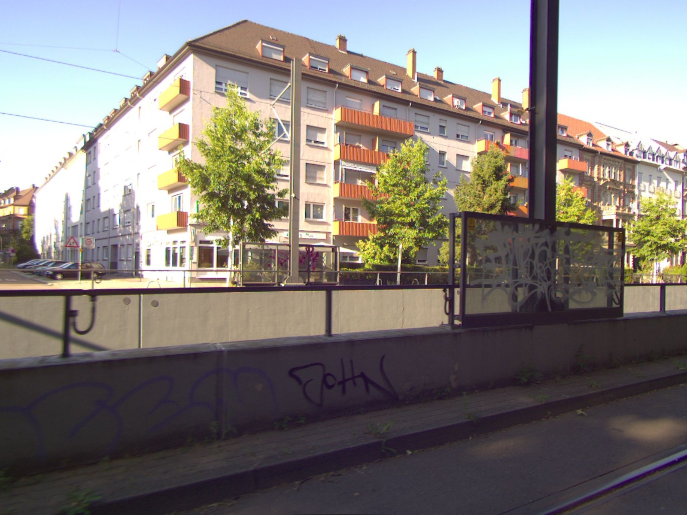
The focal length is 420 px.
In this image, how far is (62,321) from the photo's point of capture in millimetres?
9207

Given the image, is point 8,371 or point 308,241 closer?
point 8,371

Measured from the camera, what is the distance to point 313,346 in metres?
12.3

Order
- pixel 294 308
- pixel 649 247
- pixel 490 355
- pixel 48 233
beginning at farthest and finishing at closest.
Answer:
pixel 48 233 → pixel 649 247 → pixel 294 308 → pixel 490 355

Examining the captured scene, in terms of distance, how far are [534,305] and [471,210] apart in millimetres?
31555

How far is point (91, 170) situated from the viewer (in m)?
50.7

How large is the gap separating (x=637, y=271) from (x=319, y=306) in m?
48.6

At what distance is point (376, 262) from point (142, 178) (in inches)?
842

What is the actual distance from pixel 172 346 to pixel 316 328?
12.9 ft

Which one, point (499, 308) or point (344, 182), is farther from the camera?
point (344, 182)

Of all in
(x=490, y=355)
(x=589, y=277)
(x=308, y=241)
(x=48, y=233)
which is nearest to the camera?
(x=490, y=355)

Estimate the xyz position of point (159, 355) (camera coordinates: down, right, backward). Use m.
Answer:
(2.29, -4.46, -10.18)

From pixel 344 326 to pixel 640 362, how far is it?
793 centimetres

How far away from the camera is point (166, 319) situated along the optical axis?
10.3 metres

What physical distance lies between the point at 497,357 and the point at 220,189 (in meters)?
16.6

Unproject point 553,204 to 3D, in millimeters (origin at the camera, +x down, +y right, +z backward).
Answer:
(-622, 2549, -5165)

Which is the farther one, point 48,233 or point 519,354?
point 48,233

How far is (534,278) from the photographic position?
494 cm

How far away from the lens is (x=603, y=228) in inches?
2097

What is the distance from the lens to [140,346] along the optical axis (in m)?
9.95

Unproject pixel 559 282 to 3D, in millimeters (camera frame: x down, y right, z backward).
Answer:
(288, 2601, -5120)

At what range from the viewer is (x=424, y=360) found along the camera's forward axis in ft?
13.5

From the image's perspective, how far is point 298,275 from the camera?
489 inches
